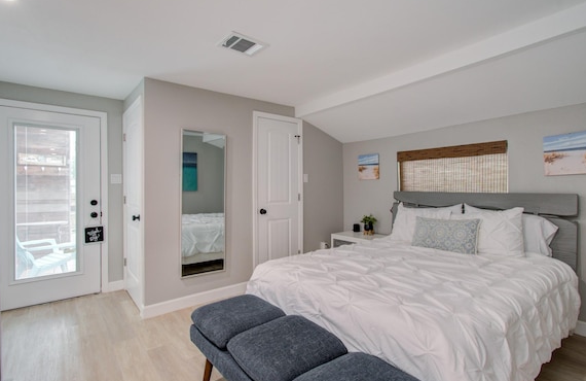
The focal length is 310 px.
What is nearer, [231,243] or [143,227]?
[143,227]

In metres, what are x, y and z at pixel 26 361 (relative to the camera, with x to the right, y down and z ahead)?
(-2.01, 1.29, 2.21)

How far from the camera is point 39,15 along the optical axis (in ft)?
6.30

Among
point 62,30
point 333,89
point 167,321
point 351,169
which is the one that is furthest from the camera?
point 351,169

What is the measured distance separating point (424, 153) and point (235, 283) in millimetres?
2772

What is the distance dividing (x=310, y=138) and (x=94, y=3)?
294 centimetres

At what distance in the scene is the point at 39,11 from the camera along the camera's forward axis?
188cm

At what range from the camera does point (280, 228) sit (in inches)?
157

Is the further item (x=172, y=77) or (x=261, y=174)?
(x=261, y=174)

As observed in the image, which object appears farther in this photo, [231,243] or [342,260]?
[231,243]

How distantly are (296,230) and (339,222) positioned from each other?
870mm

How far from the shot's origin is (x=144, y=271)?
3.00 meters

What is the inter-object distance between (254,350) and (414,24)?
227 cm

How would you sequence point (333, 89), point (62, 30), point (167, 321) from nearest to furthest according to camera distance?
point (62, 30)
point (167, 321)
point (333, 89)

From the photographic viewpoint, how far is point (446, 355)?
4.36 feet

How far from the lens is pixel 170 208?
316 centimetres

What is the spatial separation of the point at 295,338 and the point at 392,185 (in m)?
2.97

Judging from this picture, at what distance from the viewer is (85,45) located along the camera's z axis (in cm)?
233

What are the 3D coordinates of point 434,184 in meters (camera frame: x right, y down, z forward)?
(1.69, -0.07, 3.76)

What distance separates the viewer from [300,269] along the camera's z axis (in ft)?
7.51

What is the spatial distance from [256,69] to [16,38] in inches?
72.5

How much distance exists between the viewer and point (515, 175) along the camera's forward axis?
123 inches

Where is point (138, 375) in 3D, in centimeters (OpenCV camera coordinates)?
(-108, 129, 209)
